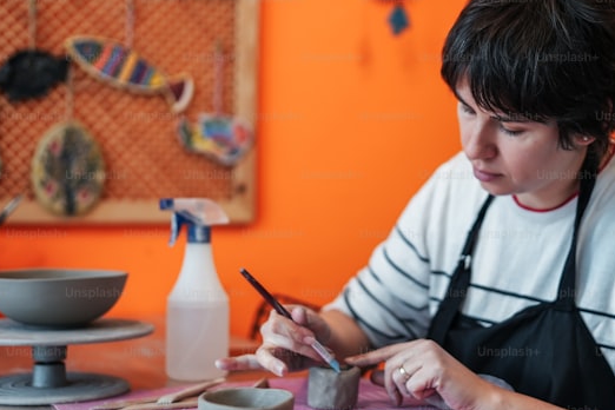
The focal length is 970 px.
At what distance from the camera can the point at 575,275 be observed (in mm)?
1563

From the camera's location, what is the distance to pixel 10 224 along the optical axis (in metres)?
2.35

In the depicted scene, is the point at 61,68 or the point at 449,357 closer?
the point at 449,357

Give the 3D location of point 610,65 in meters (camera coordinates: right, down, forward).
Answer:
(0.48, -0.22, 1.48)

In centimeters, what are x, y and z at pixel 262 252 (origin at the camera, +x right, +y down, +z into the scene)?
(-12, 13, 256)

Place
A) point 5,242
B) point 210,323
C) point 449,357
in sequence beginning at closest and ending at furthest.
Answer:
point 449,357, point 210,323, point 5,242

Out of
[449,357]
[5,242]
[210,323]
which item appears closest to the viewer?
[449,357]

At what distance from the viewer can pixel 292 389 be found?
1580 millimetres

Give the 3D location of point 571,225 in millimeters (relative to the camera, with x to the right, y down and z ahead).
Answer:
(450, 35, 1615)

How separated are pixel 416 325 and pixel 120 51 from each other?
1.03 m

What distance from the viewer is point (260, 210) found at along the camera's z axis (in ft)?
8.41

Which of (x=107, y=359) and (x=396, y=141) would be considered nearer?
(x=107, y=359)

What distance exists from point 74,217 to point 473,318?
109cm

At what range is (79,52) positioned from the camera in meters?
2.38

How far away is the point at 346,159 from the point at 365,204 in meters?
0.14

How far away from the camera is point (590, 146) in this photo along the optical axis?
63.5 inches

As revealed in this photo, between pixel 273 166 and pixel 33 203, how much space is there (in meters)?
0.61

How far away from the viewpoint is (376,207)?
268cm

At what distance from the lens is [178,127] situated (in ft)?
8.08

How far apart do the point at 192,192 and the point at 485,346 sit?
42.9 inches

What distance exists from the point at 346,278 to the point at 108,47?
2.84ft

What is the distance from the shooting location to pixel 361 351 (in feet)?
6.04

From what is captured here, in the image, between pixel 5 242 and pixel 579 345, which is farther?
pixel 5 242
